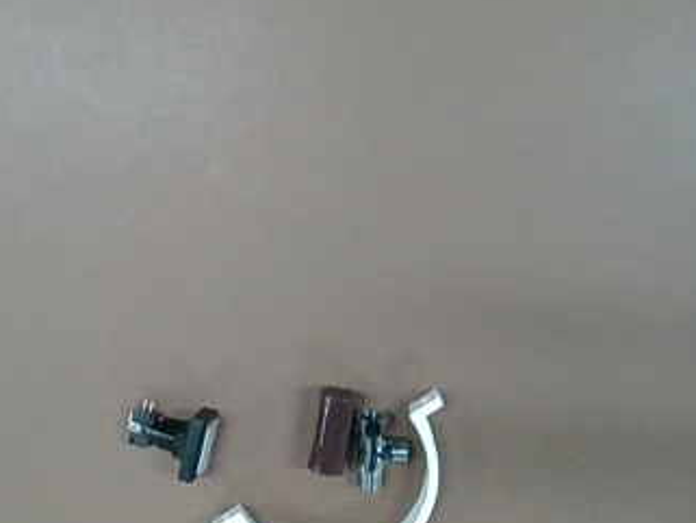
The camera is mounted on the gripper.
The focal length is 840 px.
Question: What distance is the point at column 1, row 29 from the camera at? Give it in inches. Roughly is fine. Say it as you would aloud.
Answer: Twenty-three inches

Question: Looking at this photo, what's the depth of the point at column 582, row 515? Give it in inches. Roughly is fine. Say it as you would aloud.
Answer: Twenty-six inches

Question: What's the range from the camera to the point at column 651, row 11? Give it in inches. Roughly is fine. Say it as you would aloud.
Answer: Twenty-four inches

Question: How far is it from the point at column 651, row 11 over to the point at column 172, row 298? Give it in inches. Roughly is fine. Say it as you would aloud.
Answer: Sixteen inches

